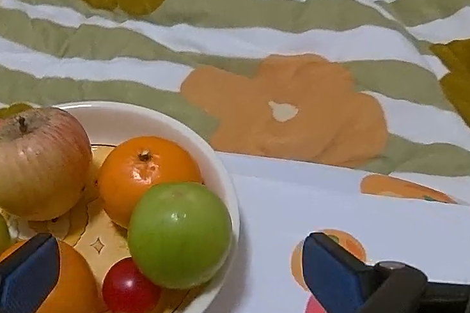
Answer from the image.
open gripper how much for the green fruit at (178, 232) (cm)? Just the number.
5.1
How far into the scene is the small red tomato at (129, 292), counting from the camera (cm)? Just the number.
23.9
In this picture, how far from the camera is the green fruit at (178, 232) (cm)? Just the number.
22.0
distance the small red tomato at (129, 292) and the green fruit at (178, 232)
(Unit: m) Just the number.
0.049
